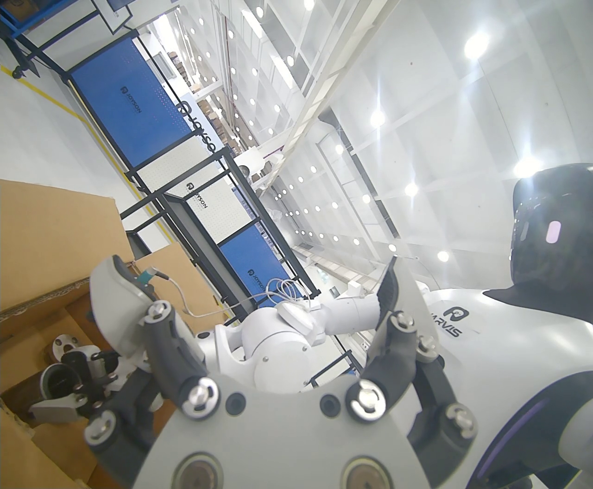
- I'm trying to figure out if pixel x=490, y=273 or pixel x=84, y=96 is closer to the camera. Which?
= pixel x=84, y=96
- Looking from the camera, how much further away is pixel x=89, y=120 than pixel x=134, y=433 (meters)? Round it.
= 2.6
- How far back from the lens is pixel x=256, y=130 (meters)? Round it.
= 6.2
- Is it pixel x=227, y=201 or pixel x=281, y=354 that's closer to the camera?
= pixel x=281, y=354
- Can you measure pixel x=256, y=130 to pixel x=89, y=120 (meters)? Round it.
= 4.3
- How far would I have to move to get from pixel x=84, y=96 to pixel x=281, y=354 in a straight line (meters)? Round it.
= 4.1
